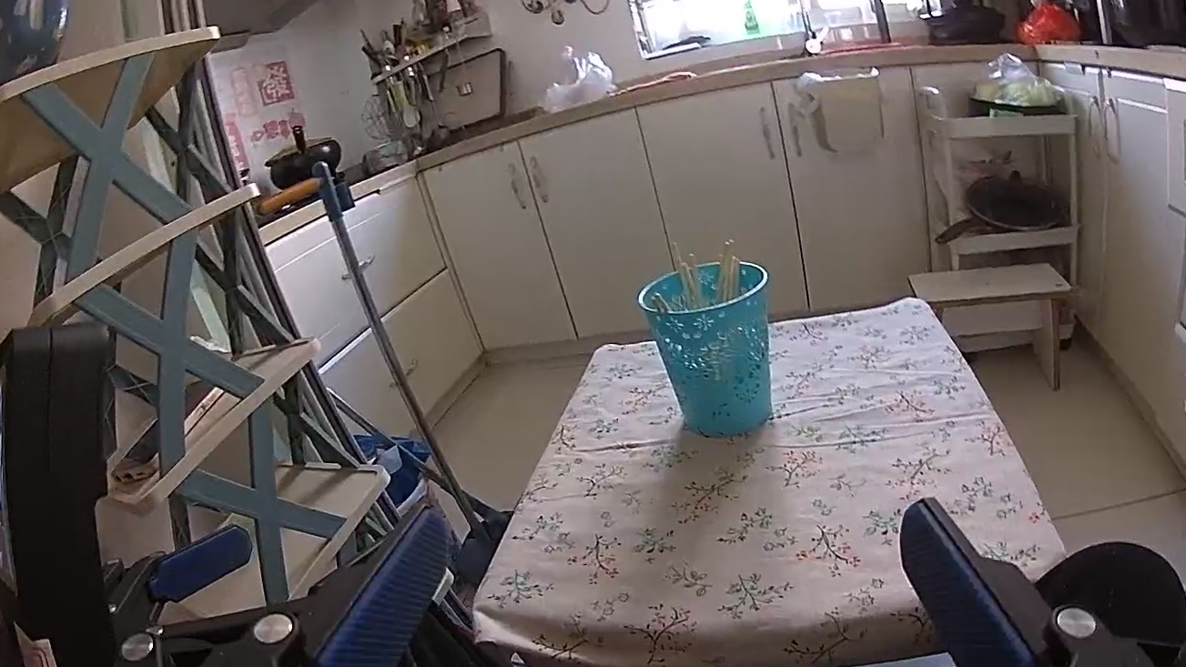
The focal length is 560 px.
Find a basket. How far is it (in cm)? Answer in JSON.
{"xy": [714, 349], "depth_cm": 54.9}
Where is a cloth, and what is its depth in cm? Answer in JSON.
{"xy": [658, 547], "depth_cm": 47.9}
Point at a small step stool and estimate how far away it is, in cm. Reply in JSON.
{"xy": [1042, 284], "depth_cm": 107.0}
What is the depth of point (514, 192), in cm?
160.4
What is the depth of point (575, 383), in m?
1.706
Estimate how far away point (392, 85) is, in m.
1.826
